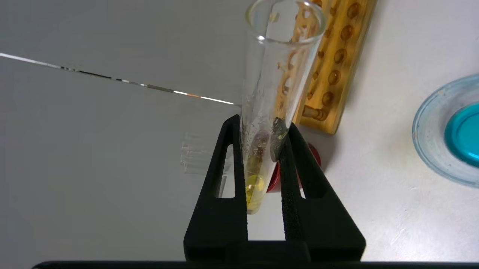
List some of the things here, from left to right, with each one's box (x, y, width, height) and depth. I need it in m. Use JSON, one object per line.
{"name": "clear glass bowl", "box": [412, 74, 67, 114], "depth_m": 0.232}
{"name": "turquoise round lid", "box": [445, 103, 34, 64], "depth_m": 0.224}

